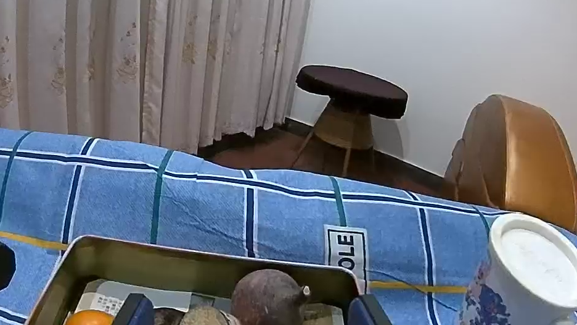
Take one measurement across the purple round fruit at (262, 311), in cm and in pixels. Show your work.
Real span ~ 4.7 cm
Opposite edges: (231, 302), (301, 324)
Span in the image = sqrt((301 - 231)**2 + (324 - 302)**2) = 73 px
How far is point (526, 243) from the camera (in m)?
0.226
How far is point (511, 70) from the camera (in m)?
1.731
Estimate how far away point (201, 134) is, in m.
1.914
